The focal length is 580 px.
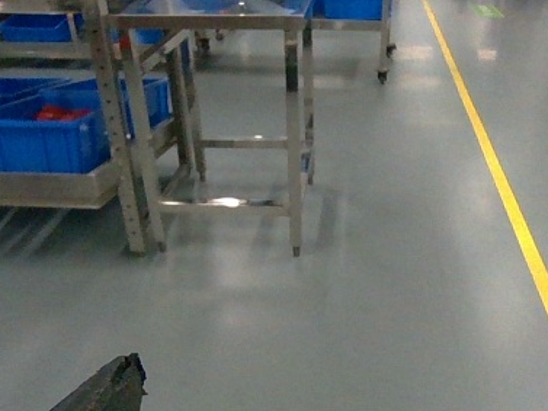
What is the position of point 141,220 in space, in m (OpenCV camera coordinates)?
(-0.439, 0.051, 1.995)

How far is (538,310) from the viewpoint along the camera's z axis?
1656mm

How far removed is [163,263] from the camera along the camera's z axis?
1981mm

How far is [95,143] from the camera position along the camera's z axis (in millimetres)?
1851

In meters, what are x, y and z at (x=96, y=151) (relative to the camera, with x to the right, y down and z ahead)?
(-0.544, -0.164, 1.865)

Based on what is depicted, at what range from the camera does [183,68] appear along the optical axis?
2.303 m

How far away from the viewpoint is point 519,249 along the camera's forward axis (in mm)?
1961

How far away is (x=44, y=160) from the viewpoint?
1784 mm

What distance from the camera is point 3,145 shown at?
5.847 ft

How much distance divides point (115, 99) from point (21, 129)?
11.03 inches

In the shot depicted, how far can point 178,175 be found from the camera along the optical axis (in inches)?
97.21

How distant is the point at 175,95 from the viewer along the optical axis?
2375mm

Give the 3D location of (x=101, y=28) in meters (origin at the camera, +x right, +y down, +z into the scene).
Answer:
(-0.470, -0.484, 1.670)
